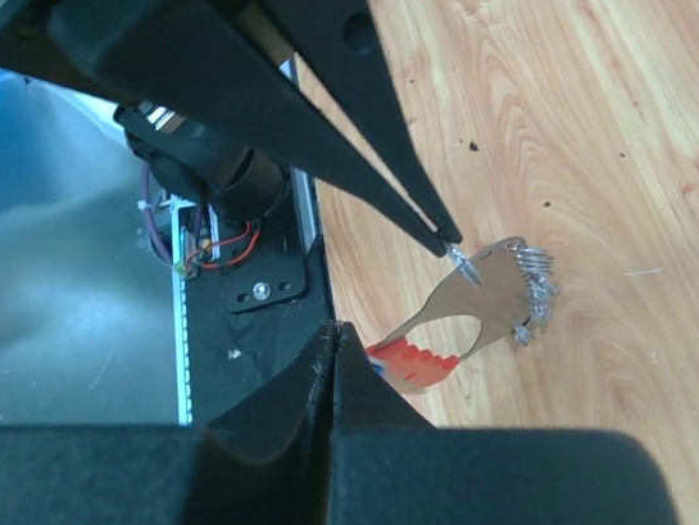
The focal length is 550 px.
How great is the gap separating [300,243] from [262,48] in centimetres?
32.8

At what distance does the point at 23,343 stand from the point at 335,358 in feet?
1.560

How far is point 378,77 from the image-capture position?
0.403 ft

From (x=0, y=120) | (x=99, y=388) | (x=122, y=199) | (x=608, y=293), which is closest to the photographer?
(x=608, y=293)

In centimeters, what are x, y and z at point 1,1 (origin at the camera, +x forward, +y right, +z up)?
(8.1, -5.1, 3.8)

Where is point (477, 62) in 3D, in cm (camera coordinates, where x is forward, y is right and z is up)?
(45.0, 10.5, 16.4)

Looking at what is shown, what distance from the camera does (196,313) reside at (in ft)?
1.456

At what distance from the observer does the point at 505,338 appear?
36.7cm

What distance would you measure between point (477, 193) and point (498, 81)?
0.099 metres

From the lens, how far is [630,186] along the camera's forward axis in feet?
1.238

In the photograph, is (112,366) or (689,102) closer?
(689,102)

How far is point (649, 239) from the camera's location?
0.361 metres

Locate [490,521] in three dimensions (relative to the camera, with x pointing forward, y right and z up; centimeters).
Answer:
(3.0, 0.8, -1.4)

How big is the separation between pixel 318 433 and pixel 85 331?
453 mm

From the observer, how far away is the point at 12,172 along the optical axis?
0.573 meters

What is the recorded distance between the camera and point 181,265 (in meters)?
0.447

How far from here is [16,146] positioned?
0.585 meters

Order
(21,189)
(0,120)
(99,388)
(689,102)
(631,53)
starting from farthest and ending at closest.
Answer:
(0,120), (21,189), (99,388), (631,53), (689,102)

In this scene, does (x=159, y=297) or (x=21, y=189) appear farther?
(x=21, y=189)

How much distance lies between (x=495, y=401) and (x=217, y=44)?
1.027ft

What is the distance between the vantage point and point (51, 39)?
9.1 centimetres

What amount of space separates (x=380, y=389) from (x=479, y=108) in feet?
1.252

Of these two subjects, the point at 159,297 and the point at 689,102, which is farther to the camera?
the point at 159,297
